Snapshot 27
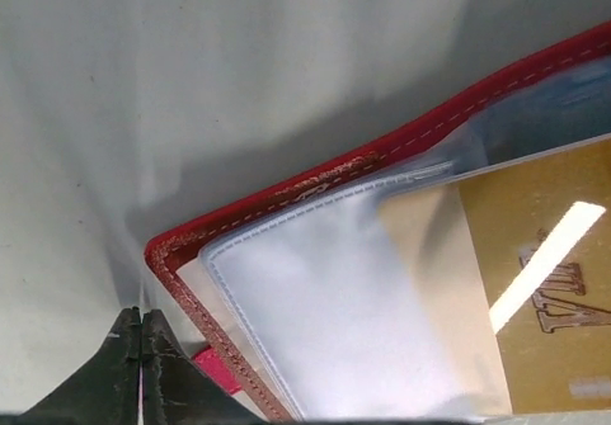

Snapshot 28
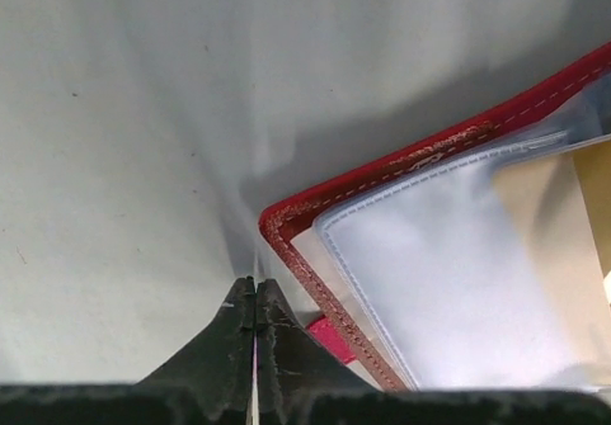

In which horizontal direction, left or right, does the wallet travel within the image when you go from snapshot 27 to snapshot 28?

Right

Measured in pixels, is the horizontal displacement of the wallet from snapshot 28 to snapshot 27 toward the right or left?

Left

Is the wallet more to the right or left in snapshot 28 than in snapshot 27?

Right

